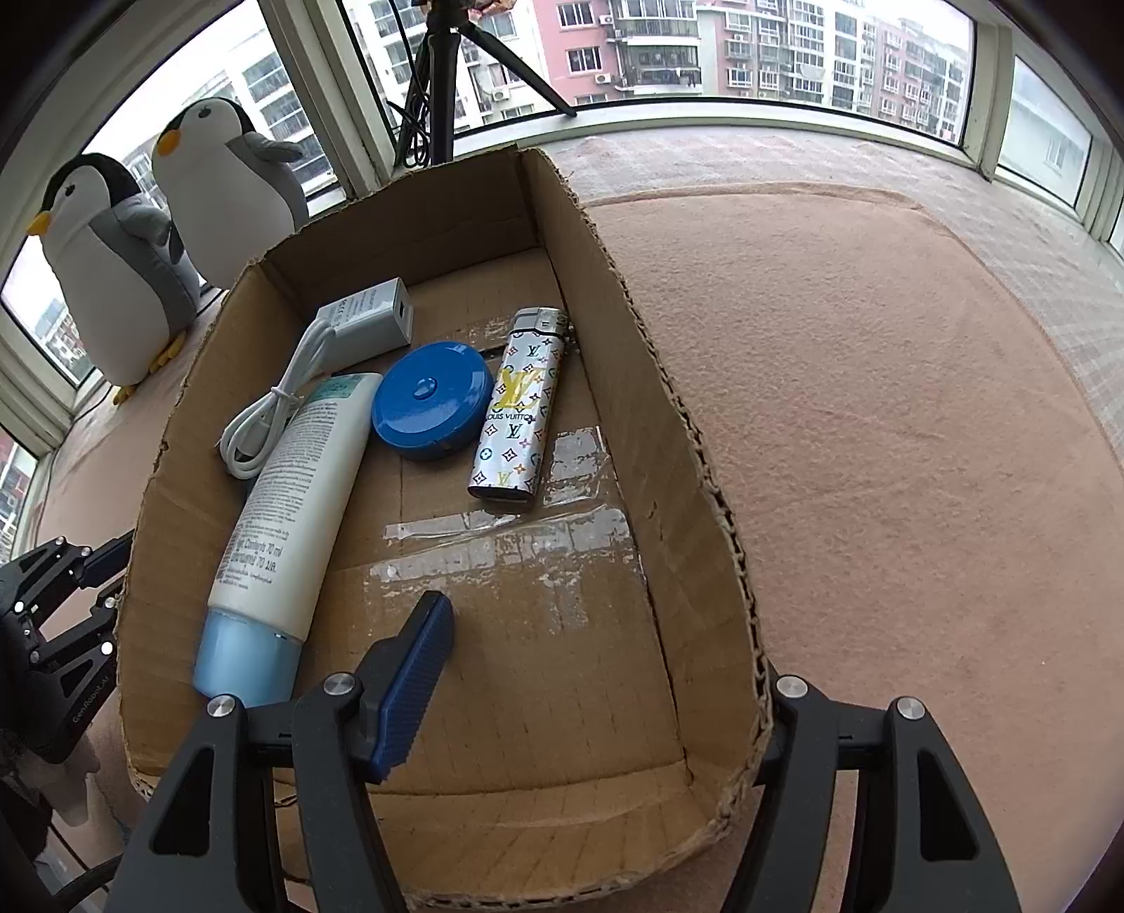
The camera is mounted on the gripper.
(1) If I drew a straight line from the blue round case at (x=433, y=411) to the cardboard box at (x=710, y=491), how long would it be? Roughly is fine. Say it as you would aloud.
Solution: one hundred eighteen millimetres
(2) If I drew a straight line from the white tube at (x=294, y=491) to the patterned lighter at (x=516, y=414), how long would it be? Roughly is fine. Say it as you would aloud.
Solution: eighty-nine millimetres
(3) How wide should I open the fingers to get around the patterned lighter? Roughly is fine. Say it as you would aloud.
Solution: twenty-four millimetres
